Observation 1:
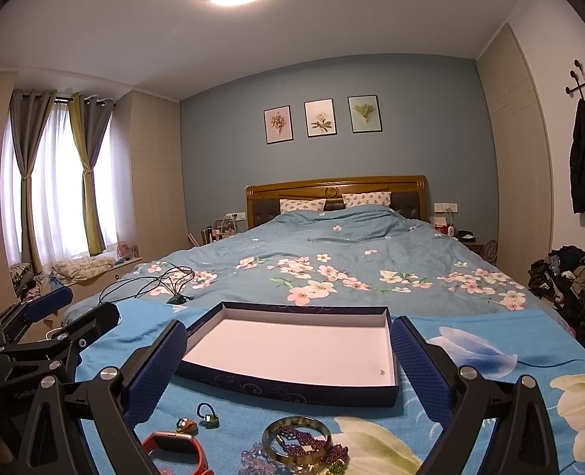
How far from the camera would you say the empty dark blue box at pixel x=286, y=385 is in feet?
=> 0.7 feet.
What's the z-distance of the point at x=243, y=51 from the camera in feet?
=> 6.3 feet.
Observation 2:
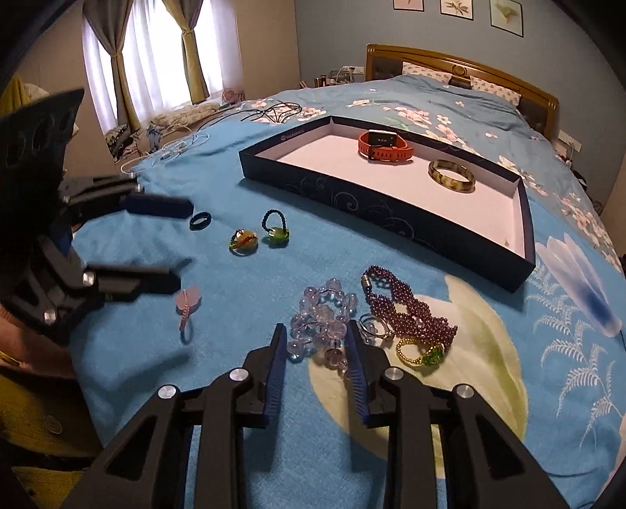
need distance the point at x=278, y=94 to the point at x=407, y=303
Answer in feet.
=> 4.6 feet.
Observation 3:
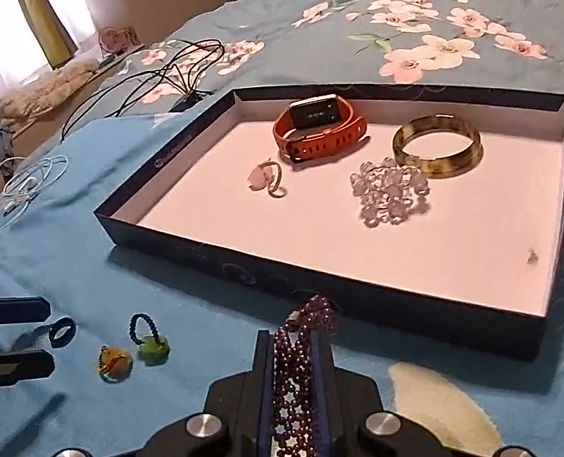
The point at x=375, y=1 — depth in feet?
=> 2.5 feet.
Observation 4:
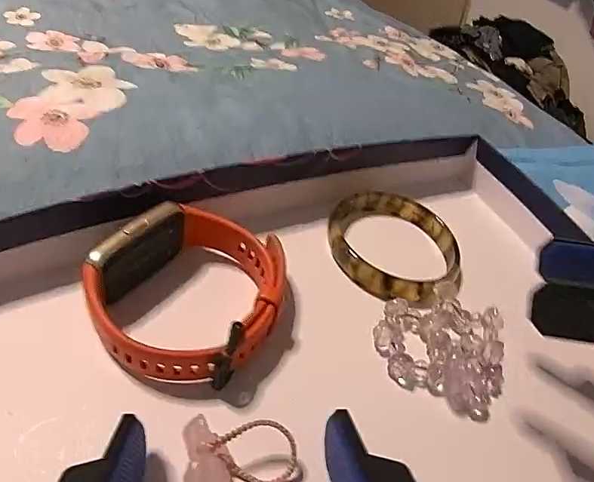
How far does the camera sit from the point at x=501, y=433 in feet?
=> 0.5 feet.
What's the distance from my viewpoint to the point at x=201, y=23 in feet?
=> 2.4 feet.
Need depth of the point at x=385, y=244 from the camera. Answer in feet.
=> 0.7 feet.
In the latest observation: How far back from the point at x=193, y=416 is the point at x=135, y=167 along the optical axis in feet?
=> 0.7 feet.
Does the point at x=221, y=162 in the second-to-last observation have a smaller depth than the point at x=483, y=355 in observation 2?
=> Nope.
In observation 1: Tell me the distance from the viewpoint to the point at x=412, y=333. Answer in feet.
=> 0.3 feet.
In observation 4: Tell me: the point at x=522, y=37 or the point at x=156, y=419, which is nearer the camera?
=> The point at x=156, y=419.
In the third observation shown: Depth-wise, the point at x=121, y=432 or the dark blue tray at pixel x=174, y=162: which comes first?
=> The point at x=121, y=432.
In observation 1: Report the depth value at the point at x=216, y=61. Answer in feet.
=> 6.7 feet.
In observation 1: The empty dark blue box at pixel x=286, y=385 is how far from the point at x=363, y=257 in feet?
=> 3.1 feet.
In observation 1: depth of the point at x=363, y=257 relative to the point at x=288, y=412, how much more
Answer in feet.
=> 3.0 feet.
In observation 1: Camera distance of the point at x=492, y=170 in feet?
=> 6.1 feet.
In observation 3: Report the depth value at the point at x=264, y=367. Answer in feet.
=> 0.3 feet.
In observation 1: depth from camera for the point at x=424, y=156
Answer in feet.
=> 6.8 feet.
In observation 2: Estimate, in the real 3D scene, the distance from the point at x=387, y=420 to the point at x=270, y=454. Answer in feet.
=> 0.2 feet.
